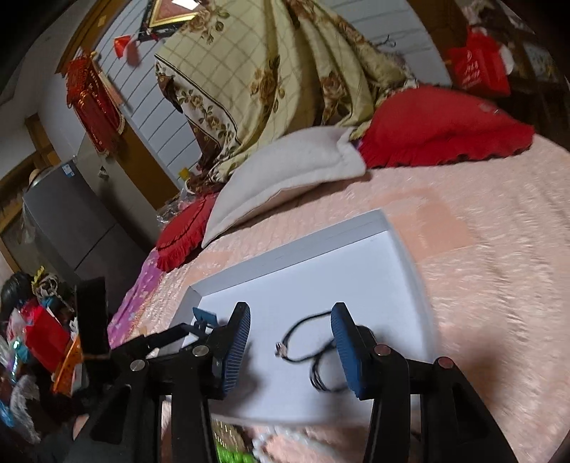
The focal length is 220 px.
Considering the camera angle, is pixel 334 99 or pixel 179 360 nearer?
pixel 179 360

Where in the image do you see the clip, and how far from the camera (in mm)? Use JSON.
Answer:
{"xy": [205, 315], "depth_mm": 243}

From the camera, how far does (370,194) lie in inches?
12.44

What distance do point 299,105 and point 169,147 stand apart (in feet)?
2.991

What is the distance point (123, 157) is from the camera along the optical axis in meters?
1.165

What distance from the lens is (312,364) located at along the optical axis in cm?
17.8

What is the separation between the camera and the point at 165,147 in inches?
44.98

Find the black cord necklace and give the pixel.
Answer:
(302, 359)

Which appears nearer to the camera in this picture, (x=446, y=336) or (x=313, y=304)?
(x=446, y=336)

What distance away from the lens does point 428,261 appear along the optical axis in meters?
0.182

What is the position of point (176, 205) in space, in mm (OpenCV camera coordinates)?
(-580, -250, 1036)

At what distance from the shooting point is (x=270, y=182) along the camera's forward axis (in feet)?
1.371

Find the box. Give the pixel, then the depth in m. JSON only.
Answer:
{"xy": [295, 249], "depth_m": 0.287}

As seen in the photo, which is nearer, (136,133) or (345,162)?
(345,162)

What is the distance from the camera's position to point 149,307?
1.685 feet

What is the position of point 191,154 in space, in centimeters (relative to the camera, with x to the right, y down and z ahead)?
(-58.9, -60.4, 116.6)

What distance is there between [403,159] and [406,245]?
20.8 centimetres

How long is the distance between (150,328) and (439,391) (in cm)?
53.5

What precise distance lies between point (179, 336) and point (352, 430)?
225mm

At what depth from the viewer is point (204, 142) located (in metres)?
0.947
